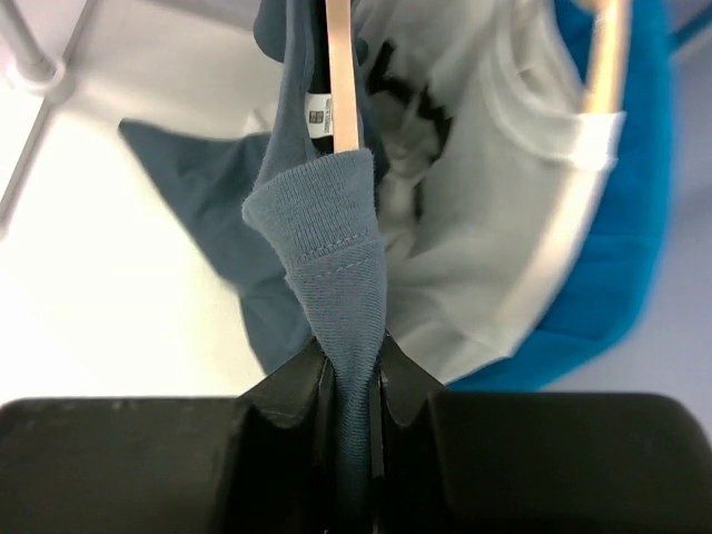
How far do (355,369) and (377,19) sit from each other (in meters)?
0.42

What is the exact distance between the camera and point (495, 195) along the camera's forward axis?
0.25 m

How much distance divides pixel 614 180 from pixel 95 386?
0.48 meters

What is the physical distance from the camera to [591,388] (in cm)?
47.2

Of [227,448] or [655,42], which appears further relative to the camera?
[655,42]

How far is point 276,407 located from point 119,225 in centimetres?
48.2

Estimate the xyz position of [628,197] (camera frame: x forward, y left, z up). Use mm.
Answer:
(218, -138, 34)

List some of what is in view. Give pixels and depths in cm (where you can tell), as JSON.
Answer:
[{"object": "white printed t-shirt", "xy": [490, 199], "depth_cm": 25.5}, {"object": "bright blue garment", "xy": [623, 255], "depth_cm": 22.2}, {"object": "pale wooden hanger", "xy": [342, 77]}]

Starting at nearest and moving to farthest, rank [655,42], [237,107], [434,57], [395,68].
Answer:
[655,42] < [434,57] < [395,68] < [237,107]

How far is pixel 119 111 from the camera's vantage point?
0.51 meters

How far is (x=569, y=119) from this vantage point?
8.18 inches

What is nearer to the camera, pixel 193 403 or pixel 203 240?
pixel 193 403

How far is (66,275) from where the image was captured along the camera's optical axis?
45.8cm

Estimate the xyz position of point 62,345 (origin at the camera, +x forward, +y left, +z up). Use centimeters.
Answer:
(44.2, 29.5, -8.2)

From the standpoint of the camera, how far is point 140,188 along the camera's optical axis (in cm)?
49.9

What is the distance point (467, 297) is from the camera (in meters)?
0.27

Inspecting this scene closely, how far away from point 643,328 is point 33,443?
50.2cm

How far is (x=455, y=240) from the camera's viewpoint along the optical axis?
28.2cm
